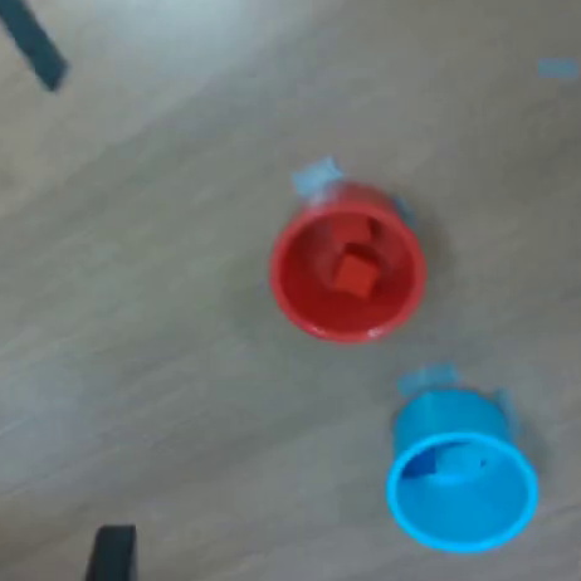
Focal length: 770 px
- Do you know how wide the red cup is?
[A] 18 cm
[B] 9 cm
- B
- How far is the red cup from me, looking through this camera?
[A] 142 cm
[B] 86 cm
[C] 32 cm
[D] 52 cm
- D
